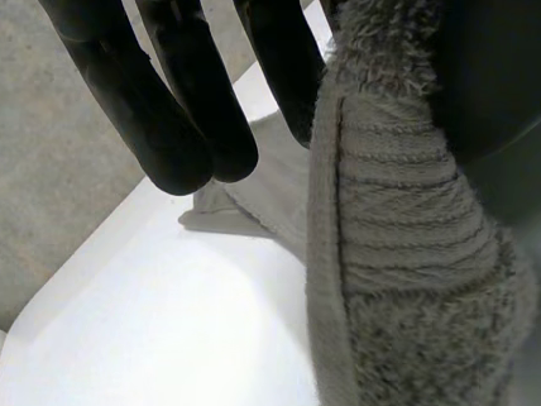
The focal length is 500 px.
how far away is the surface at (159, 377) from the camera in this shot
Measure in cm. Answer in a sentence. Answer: The camera sees the surface at (159, 377) at a depth of 32.3 cm.
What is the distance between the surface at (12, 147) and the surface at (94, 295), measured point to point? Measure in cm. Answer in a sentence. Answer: The surface at (94, 295) lies at a distance from the surface at (12, 147) of about 23.2 cm.
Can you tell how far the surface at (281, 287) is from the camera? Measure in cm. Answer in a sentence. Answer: The camera is separated from the surface at (281, 287) by 30.0 cm.
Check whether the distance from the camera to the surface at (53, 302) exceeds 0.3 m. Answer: Yes
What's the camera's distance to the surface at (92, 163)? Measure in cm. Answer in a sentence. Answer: The camera sees the surface at (92, 163) at a depth of 66.3 cm.
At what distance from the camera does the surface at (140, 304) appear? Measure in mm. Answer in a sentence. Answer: The camera sees the surface at (140, 304) at a depth of 432 mm.
